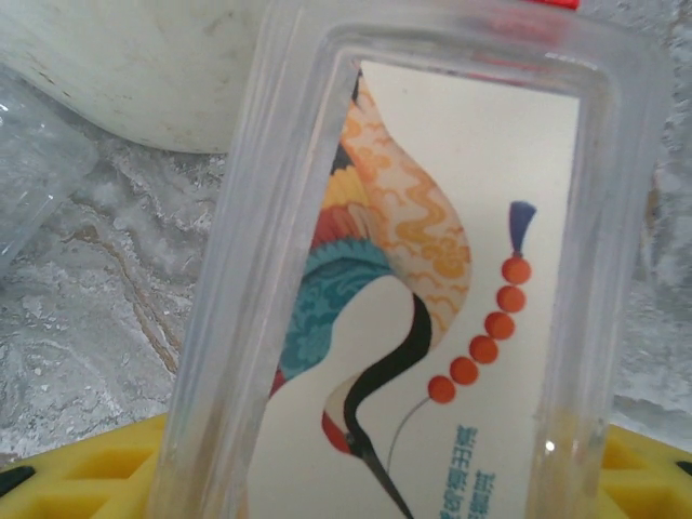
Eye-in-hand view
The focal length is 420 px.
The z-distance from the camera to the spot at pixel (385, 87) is 6.6 cm.
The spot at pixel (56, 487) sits 5.9 cm from the camera.
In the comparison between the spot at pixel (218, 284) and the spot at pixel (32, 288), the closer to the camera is the spot at pixel (218, 284).
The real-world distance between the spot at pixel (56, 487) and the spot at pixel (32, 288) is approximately 13.8 cm.
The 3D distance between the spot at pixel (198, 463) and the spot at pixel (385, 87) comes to 6.4 cm.
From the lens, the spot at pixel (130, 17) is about 9.3 cm away.
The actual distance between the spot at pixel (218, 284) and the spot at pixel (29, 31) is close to 8.8 cm.
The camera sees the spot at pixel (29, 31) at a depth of 10.0 cm.
